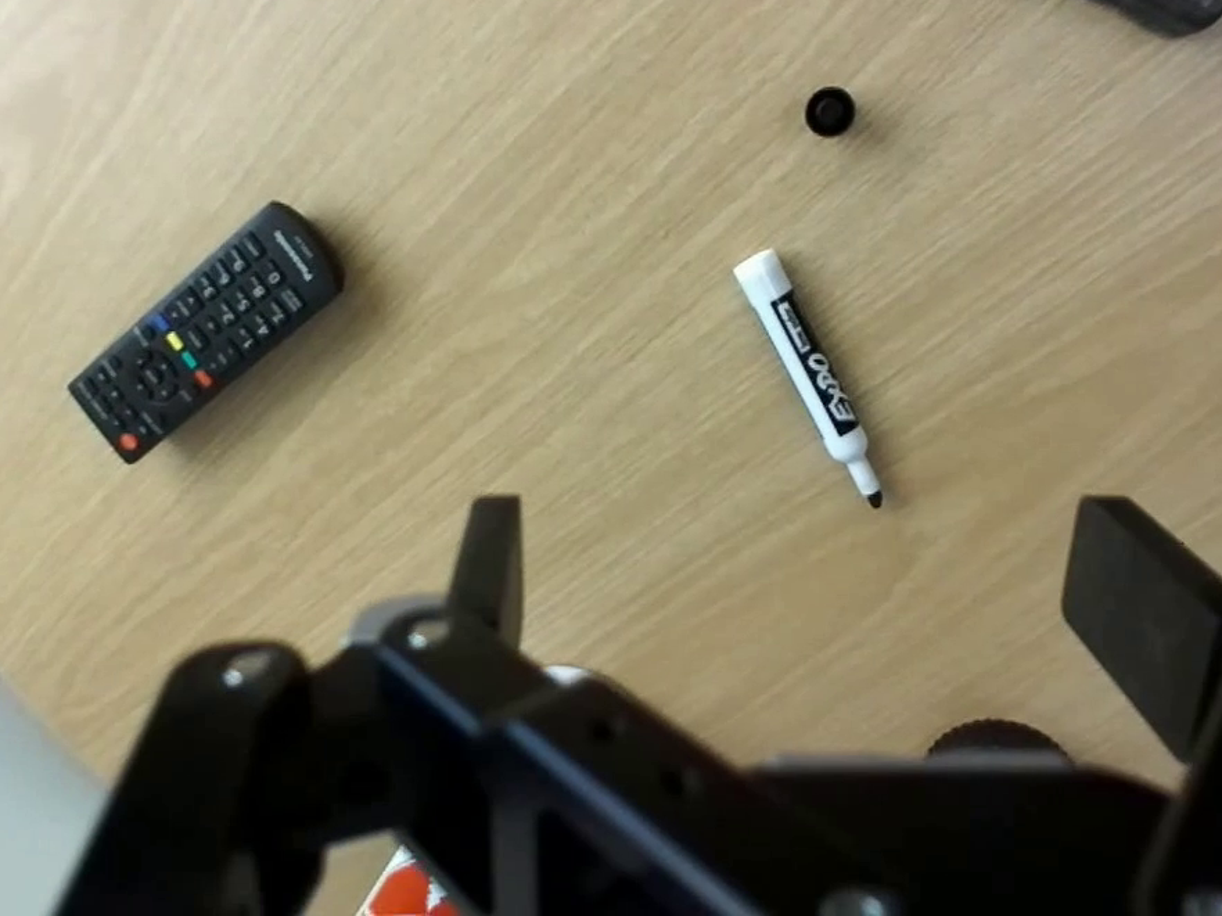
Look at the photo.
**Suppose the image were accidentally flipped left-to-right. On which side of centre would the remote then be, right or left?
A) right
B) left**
A)

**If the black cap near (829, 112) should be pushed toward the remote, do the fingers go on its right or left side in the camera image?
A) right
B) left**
A)

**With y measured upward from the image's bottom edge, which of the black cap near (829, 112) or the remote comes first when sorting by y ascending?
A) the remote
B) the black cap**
A)

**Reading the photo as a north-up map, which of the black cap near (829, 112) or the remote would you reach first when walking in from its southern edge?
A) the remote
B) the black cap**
A)

